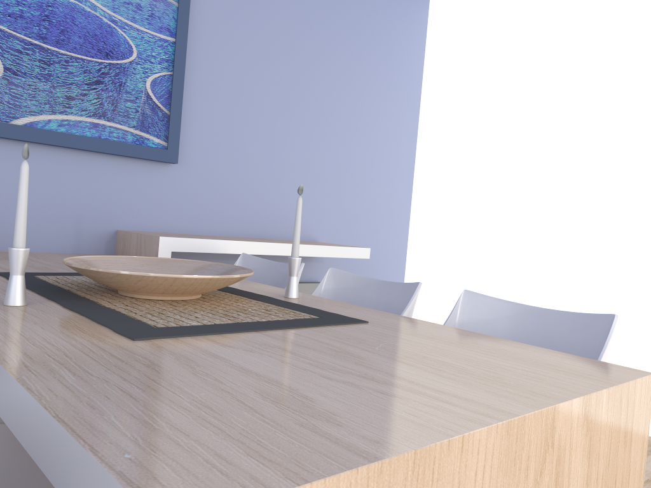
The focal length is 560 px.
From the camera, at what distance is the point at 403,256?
4162 mm

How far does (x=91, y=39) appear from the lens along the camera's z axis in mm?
2511

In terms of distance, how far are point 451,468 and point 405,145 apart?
3600 mm

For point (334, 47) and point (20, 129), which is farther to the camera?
point (334, 47)

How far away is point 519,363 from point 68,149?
2230 millimetres

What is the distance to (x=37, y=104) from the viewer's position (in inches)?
93.9

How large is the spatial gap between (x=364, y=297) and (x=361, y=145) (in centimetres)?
195

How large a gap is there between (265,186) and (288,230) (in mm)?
317

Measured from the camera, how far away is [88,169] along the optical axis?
2612 mm

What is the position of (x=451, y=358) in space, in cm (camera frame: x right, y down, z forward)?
(23, 21, 105)

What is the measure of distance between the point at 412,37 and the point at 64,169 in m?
2.61

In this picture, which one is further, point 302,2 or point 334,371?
point 302,2

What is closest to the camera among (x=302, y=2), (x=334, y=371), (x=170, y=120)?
(x=334, y=371)

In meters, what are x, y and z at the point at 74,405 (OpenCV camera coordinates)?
(-0.28, 0.18, 0.63)

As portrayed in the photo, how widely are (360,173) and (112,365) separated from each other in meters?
3.11

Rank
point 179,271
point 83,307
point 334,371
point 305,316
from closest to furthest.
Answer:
point 334,371, point 83,307, point 305,316, point 179,271

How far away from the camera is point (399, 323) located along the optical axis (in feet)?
4.59

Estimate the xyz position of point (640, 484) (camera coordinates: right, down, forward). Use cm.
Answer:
(60, 46, 107)

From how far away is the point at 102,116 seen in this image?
257 centimetres

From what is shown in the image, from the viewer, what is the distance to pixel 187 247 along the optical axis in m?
2.47

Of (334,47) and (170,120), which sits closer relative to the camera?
(170,120)

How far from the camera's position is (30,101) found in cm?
236

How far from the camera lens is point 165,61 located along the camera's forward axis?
275cm
